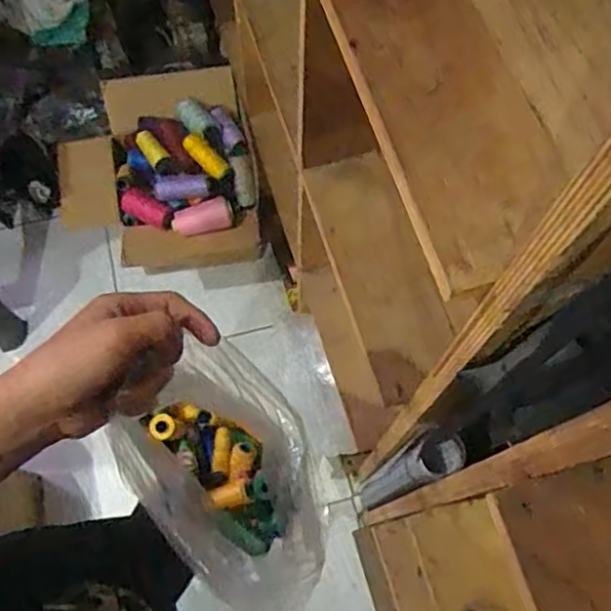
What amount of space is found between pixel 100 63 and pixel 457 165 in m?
1.36

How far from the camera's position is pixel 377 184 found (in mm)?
779

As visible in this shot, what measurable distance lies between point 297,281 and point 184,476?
790 millimetres

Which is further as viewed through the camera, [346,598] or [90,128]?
[90,128]

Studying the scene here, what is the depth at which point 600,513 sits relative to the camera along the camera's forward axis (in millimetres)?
389

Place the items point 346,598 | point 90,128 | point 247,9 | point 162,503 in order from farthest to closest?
point 90,128 > point 346,598 > point 247,9 > point 162,503

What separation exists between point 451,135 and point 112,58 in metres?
1.33

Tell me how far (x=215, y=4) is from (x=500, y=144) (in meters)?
1.16

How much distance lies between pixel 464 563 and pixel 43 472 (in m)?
0.91

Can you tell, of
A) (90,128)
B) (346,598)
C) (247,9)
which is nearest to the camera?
(247,9)

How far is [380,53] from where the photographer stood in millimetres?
466

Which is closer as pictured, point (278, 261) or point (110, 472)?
point (110, 472)

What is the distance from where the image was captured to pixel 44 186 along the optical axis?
4.680 feet

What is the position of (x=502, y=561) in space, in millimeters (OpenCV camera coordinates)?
(196, 255, 630)

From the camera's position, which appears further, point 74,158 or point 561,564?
point 74,158

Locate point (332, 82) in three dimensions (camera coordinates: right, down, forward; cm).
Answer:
(2.8, -23.2, 65.8)

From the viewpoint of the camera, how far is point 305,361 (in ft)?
3.81

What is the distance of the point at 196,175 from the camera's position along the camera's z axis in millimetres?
1212

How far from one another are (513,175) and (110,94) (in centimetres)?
107.9

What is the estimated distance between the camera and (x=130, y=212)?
1.25 meters

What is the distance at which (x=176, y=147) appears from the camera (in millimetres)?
1244

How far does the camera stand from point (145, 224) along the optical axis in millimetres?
1253

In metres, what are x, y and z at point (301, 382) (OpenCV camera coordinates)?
(-0.008, 0.140, 1.153)
